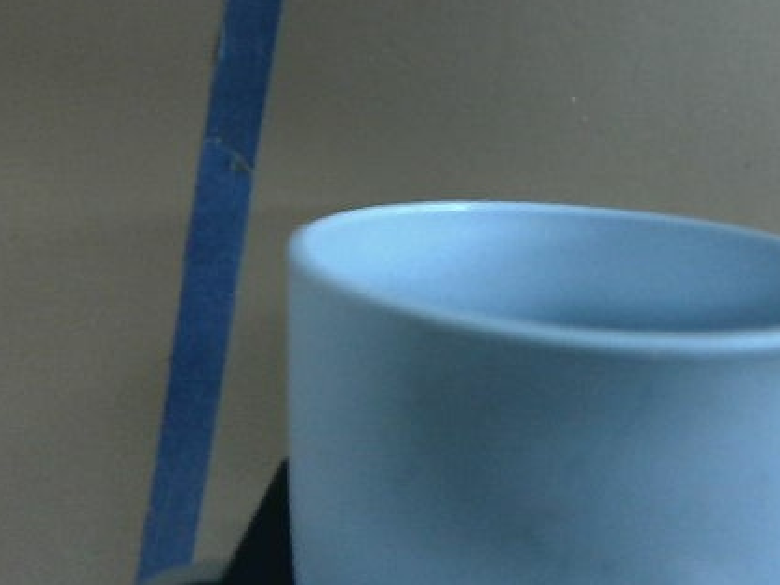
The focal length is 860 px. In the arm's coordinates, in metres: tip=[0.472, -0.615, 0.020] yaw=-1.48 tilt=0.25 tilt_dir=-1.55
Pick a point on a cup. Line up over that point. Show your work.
Cup: pixel (568, 412)
Spot straight below the gripper: (505, 436)
Error right in the image ≈ -0.012 m, ignoring height (the point only appears right of the landing spot because of the viewpoint)
Error up in the image ≈ 0.035 m
Image right, in the arm's axes = (cos(yaw), sin(yaw)) = (cos(-1.48), sin(-1.48)) = (0.091, -0.996)
Image up, in the arm's axes = (-sin(yaw), cos(yaw)) = (0.996, 0.091)
Move = error right · image right + error up · image up = -0.012 · (0.091, -0.996) + 0.035 · (0.996, 0.091) = (0.034, 0.015) m
Target = tip + move = (0.472, -0.615) + (0.034, 0.015) = (0.506, -0.600) m
Distance to move = √(0.034² + 0.015²) = 0.037 m
Lined up before the move (within 0.02 m)? 0.037 ≥ 0.02, so no
